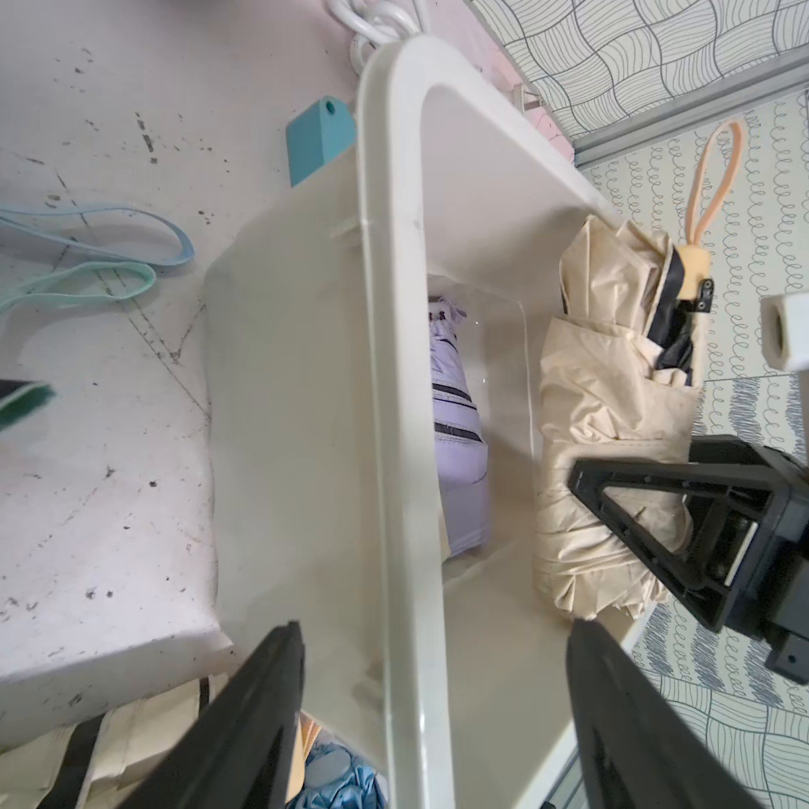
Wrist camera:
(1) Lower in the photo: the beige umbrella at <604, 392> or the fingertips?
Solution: the fingertips
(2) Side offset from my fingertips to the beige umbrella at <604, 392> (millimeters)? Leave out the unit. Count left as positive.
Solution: -78
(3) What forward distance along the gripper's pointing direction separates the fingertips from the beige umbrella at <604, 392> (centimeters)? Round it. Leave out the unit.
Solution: 13
